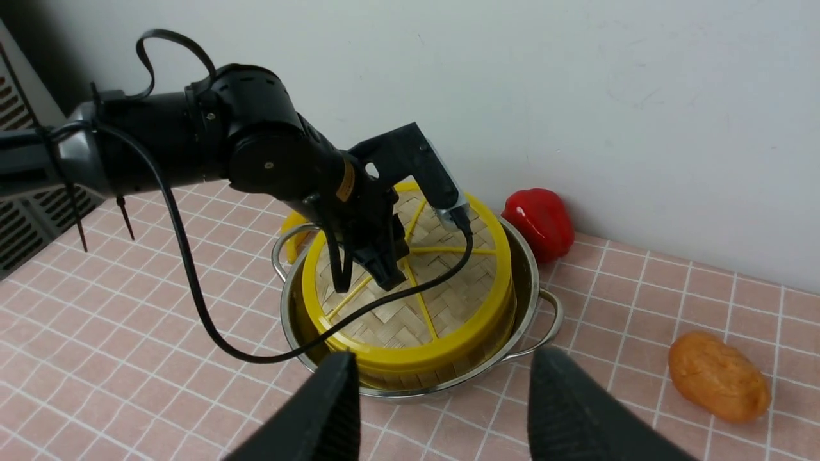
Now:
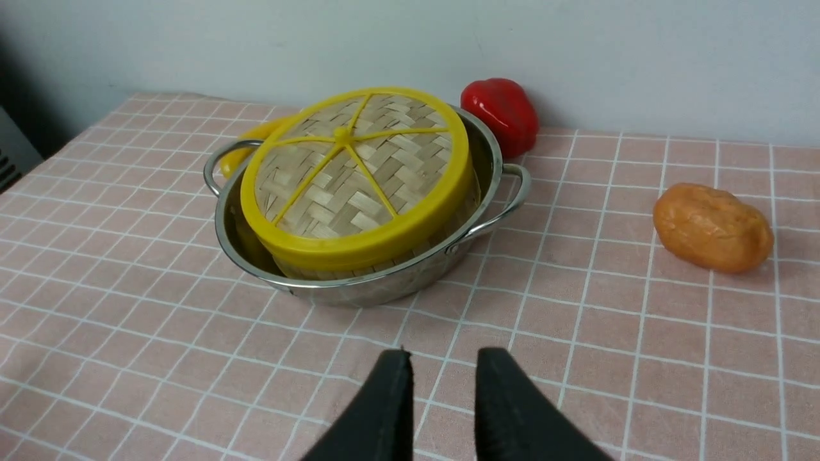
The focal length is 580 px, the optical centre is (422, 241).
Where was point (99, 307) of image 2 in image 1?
[166, 363]
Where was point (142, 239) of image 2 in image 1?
[205, 296]
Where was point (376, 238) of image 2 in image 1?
[416, 356]
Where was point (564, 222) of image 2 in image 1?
[588, 340]
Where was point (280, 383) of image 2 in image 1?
out of view
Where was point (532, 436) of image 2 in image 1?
on the gripper
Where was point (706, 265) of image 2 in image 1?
[709, 410]
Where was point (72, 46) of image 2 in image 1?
[143, 81]
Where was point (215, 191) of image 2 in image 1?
[280, 274]
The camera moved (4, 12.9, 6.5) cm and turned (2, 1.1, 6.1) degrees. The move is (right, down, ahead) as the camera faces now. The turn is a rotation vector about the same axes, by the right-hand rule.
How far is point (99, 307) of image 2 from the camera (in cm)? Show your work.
Match in image 1: (166, 363)
Lens distortion: small
With the camera's turn undone = (166, 363) rotated by (-2, -1.1, -6.1) degrees = (166, 413)
Disparity in y = 413 - 307 = 106 px
Pixels from centre = 413 - 241 = 172 px
Depth = (focal length · move down - pixels from centre · move ahead) / disparity = (580 · 12.9 - 172 · 6.5) / 106 = (7482 - 1118) / 106 = 6364 / 106 = 60.0 cm
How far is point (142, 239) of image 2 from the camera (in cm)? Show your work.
Match in image 1: (205, 296)
Lens distortion: small
With the camera's turn undone = (205, 296) rotated by (-2, -1.1, -6.1) degrees = (199, 341)
Disparity in y = 341 - 239 = 102 px
Pixels from centre = 341 - 241 = 100 px
Depth = (focal length · move down - pixels from centre · move ahead) / disparity = (580 · 12.9 - 100 · 6.5) / 102 = (7482 - 650) / 102 = 6832 / 102 = 67.0 cm
